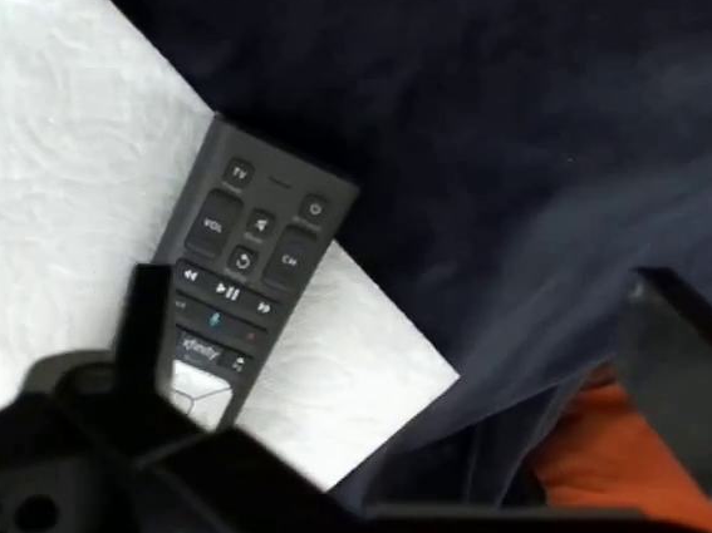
How much distance separates the camera from the black remote at pixel column 255, row 252?
[a] 29.2 cm
[b] 20.5 cm
Answer: a
Are the camera and the spot at column 35, row 320 separated by more than 50 cm?
[a] No
[b] Yes
Answer: a
If I drew a straight line from the black remote at pixel column 255, row 252 to the dark blue cloth at pixel column 480, row 1, how long would it be?
[a] 5.3 cm
[b] 11.4 cm
Answer: b
Can you tell how far the dark blue cloth at pixel column 480, row 1 is from the camera?
[a] 65.8 cm
[b] 31.3 cm
[c] 14.9 cm
Answer: b
What is the depth value of the spot at column 700, row 457?
[a] 14.6 cm
[b] 2.5 cm
[c] 4.6 cm
[d] 8.2 cm
Answer: a
The spot at column 700, row 457 to the spot at column 235, row 523, how far?
[a] 8.6 cm
[b] 5.0 cm
Answer: a
